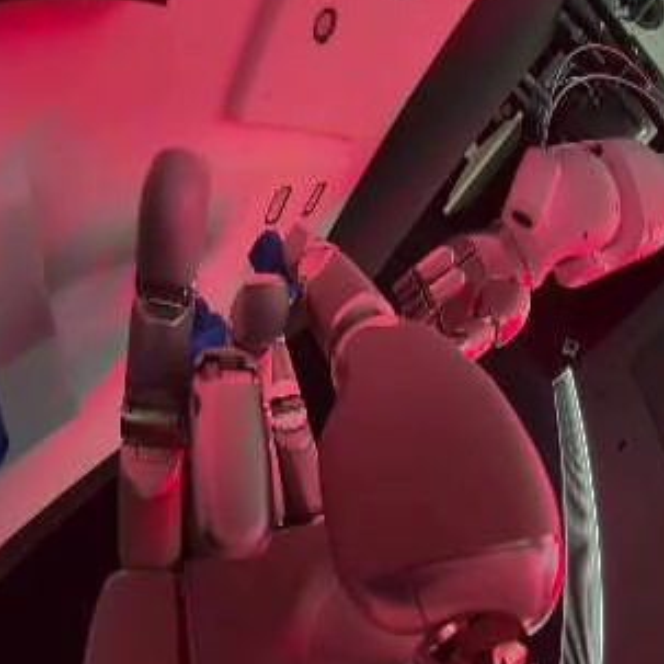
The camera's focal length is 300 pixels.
The front-to-back separation from point x=172, y=55 back to point x=123, y=266 is 3.7 cm.
The front-to-back separation from point x=204, y=75 back to point x=268, y=119 is 2.9 cm.
The front-to-back separation from point x=90, y=380 back to point x=229, y=288 is 6.3 cm.
